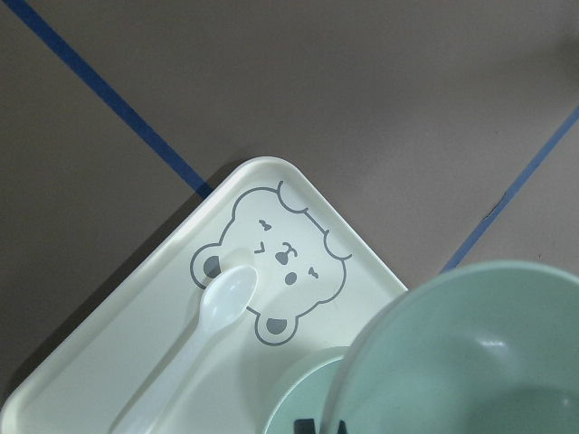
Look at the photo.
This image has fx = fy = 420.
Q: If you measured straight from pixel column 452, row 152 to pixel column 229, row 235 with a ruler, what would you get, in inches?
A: 8.2 in
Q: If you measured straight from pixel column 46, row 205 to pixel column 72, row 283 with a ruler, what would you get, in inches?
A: 2.1 in
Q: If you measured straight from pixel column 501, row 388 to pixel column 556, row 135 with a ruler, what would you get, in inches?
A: 12.0 in
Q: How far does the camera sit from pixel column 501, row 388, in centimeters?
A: 20.0 cm
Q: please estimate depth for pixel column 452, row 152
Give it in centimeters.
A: 36.9 cm
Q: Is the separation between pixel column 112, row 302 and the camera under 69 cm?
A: yes
